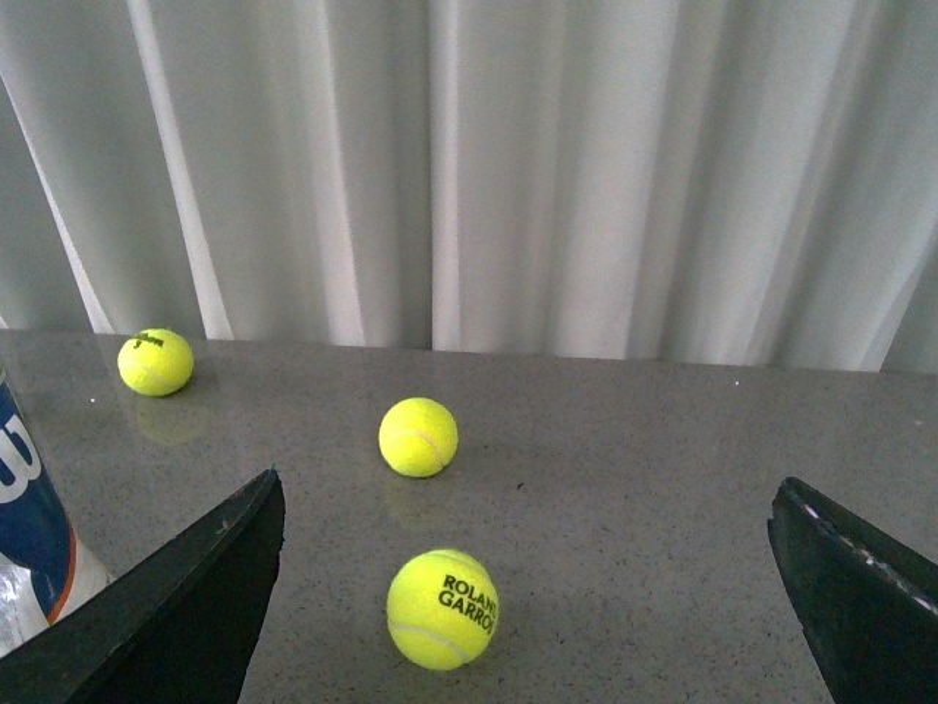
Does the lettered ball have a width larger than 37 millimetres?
yes
